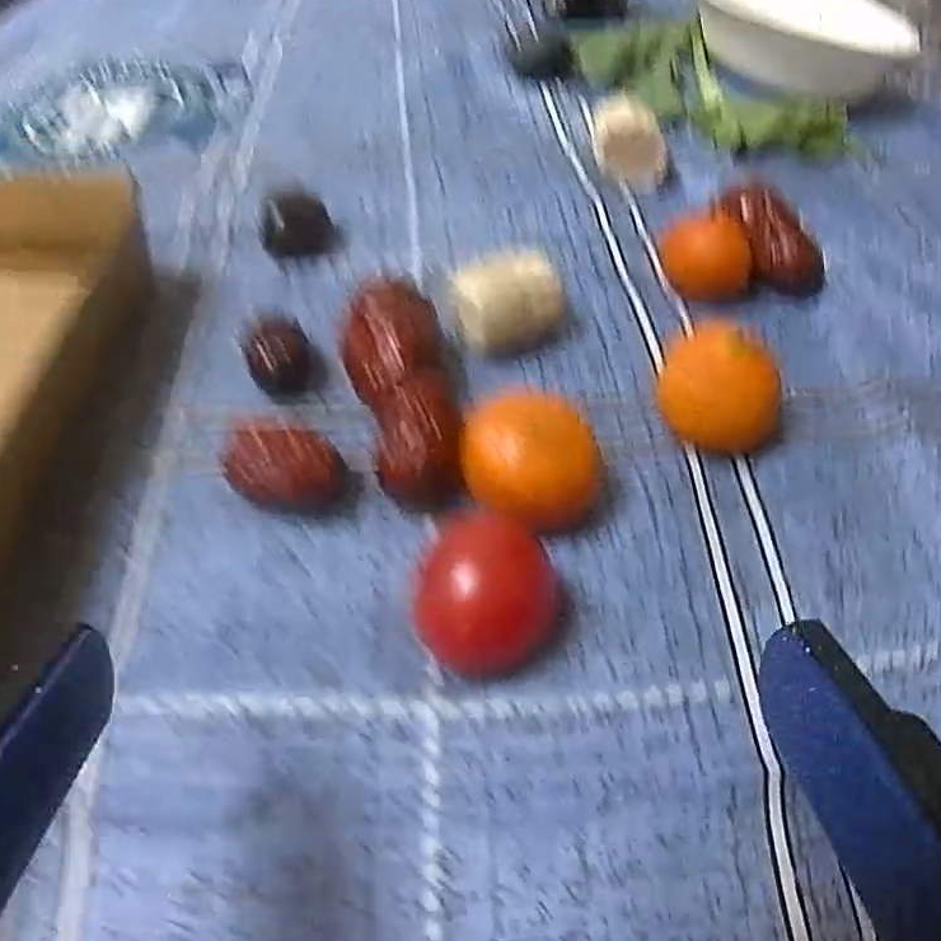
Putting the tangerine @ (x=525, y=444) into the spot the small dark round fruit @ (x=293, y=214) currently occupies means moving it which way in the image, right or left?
Left.
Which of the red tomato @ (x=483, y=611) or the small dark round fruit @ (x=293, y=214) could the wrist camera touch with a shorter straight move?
The red tomato.
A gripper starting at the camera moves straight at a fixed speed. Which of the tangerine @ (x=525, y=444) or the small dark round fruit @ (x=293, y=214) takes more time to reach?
The small dark round fruit.
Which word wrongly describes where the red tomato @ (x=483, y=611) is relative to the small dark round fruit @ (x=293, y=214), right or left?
Left.
